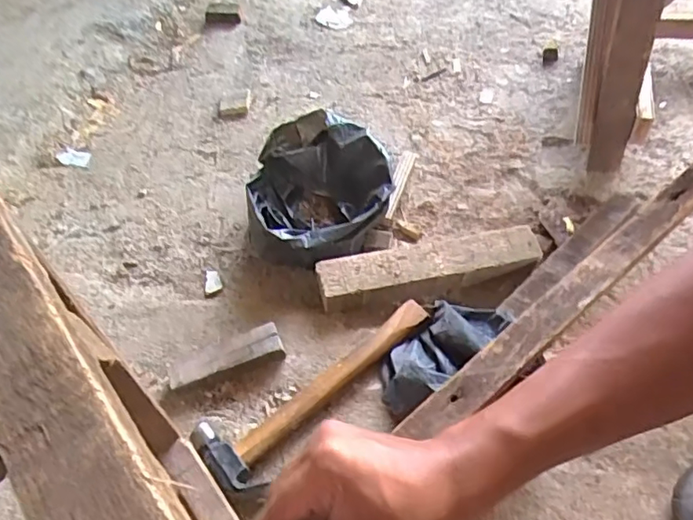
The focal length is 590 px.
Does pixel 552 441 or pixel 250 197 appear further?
pixel 250 197

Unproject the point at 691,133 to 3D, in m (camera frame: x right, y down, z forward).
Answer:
(0.437, -0.161, 0.747)

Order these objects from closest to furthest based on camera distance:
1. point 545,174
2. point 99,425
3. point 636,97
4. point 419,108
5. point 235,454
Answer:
point 99,425 → point 235,454 → point 636,97 → point 545,174 → point 419,108

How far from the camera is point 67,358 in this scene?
17.6 cm

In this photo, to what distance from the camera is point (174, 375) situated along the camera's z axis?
0.569m

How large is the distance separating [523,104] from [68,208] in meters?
0.632

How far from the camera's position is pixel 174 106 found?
88.4 centimetres

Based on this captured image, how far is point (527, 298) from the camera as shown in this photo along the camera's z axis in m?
0.590

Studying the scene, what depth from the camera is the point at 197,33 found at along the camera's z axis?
100.8cm

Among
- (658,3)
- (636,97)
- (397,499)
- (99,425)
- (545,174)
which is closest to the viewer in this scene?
(99,425)

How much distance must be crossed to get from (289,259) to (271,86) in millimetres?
368

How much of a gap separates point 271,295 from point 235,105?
1.126 feet

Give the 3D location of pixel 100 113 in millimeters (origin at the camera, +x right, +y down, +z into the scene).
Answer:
(-371, -220, 886)

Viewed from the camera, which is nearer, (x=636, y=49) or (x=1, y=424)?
(x=1, y=424)

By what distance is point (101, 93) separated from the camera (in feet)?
2.986

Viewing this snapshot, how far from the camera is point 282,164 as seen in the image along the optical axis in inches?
27.20

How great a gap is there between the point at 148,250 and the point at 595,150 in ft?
1.834

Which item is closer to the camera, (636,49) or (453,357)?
(453,357)

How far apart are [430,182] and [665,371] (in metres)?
0.453

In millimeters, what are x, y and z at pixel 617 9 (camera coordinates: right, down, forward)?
(271, -251, 589)

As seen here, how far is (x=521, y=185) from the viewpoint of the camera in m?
0.734

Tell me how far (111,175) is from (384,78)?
1.369 ft

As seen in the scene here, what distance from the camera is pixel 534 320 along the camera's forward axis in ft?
1.447
